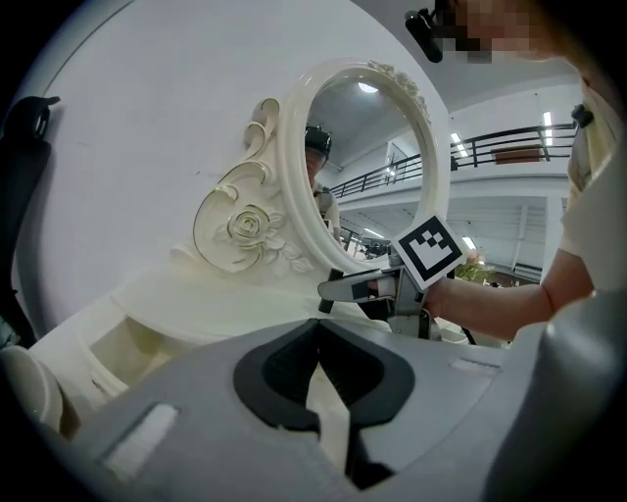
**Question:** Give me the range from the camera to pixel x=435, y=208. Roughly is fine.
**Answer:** About 40 cm from the camera.

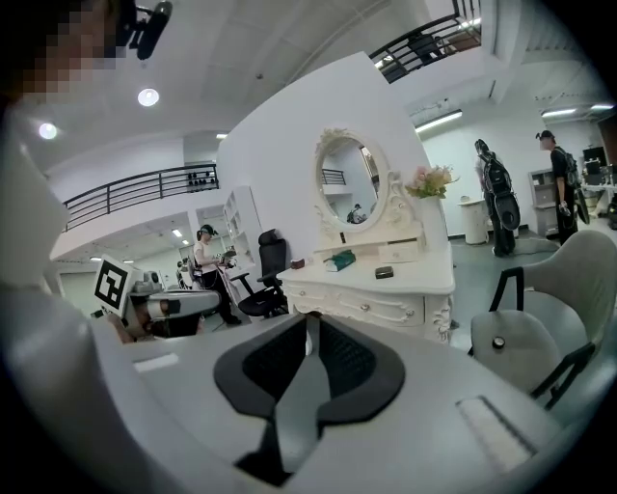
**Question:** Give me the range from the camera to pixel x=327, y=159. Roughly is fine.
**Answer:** About 94 cm from the camera.

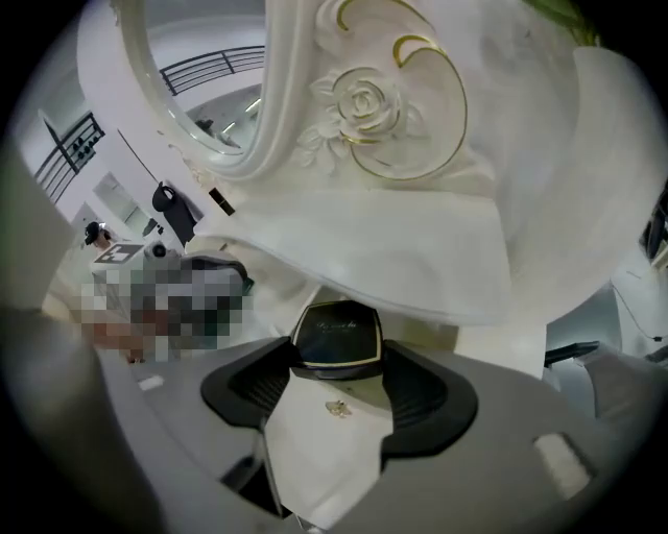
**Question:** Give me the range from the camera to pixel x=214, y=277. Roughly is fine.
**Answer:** About 12 cm from the camera.

